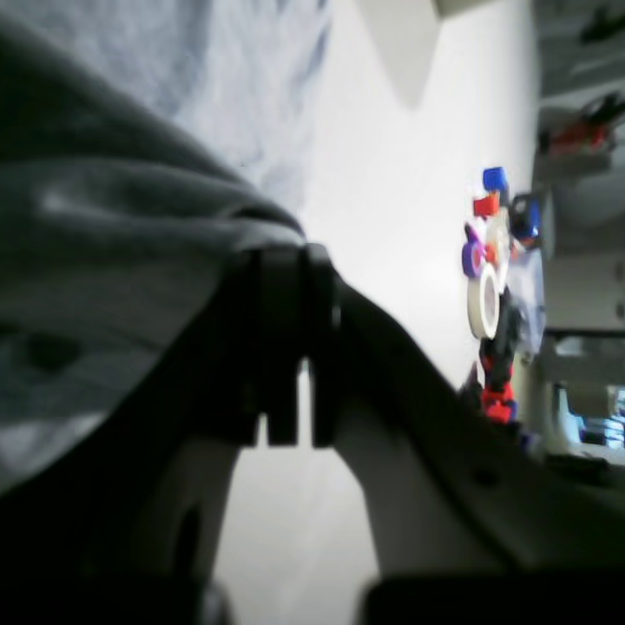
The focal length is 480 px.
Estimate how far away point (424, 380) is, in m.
0.074
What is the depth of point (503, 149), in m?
1.070
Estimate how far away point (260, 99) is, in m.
0.307
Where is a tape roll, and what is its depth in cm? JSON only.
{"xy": [483, 296], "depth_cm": 76.6}
